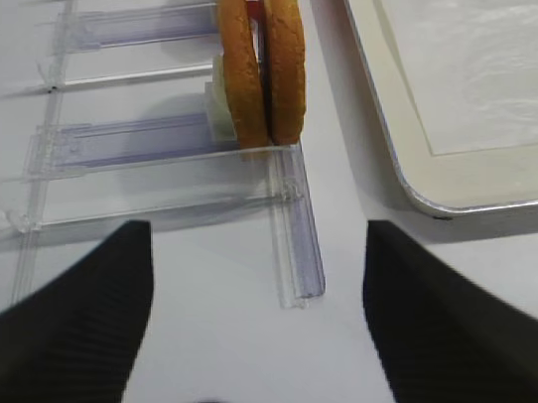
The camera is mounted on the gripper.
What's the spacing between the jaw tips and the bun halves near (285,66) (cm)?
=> 14.4 cm in a straight line.
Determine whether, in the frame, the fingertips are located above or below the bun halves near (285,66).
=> In the frame, the fingertips are below the bun halves near (285,66).
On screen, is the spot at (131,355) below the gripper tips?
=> Yes.
